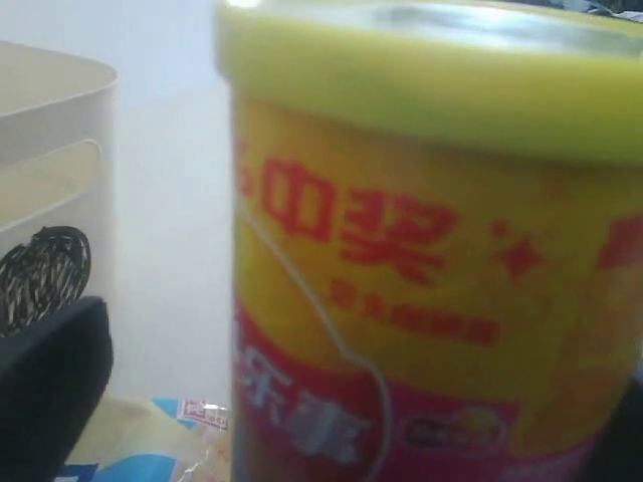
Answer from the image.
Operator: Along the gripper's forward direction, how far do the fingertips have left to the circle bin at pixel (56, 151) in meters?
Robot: approx. 0.125 m
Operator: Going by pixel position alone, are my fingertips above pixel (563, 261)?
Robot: no
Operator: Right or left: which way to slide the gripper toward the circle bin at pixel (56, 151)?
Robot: left
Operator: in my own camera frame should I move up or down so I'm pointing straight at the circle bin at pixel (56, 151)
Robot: up
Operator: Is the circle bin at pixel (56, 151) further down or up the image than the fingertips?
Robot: up
